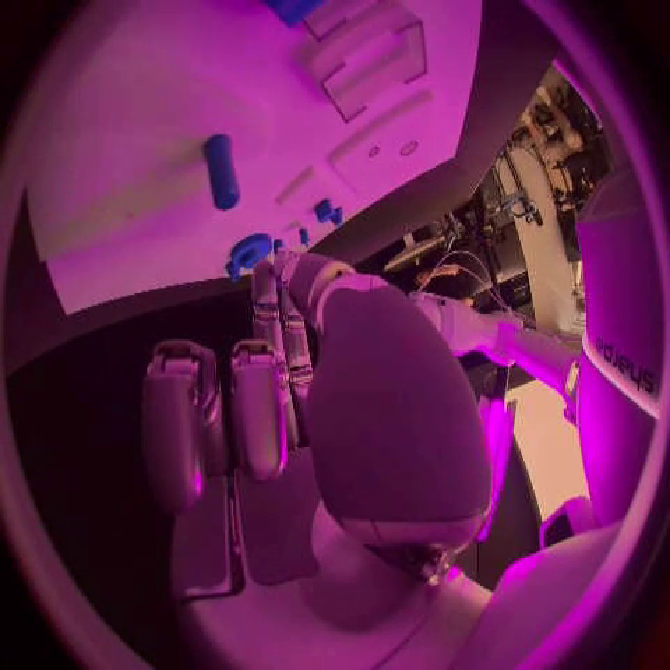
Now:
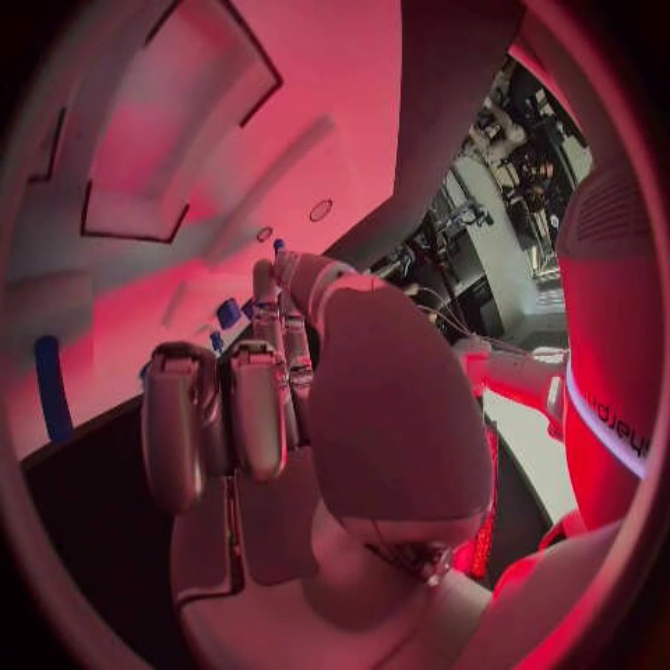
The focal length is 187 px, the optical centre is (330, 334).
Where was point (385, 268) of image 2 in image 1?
[427, 242]
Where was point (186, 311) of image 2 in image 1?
[297, 195]
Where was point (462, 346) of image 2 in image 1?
[496, 317]
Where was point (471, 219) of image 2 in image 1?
[520, 212]
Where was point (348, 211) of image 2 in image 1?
[422, 159]
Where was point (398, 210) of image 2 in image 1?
[456, 173]
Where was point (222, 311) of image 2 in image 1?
[321, 206]
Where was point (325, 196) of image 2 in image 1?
[415, 140]
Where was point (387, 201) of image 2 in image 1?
[449, 162]
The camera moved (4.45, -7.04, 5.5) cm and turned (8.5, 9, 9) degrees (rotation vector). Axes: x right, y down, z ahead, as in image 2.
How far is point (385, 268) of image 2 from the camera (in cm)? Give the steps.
Same point in image 1: (427, 242)
Lens distortion: too large to triangulate
Depth by eye ≈ 161.5 cm
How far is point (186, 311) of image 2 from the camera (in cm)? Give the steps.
Same point in image 1: (297, 195)
Lens distortion: too large to triangulate
Depth by eye ≈ 13.6 cm
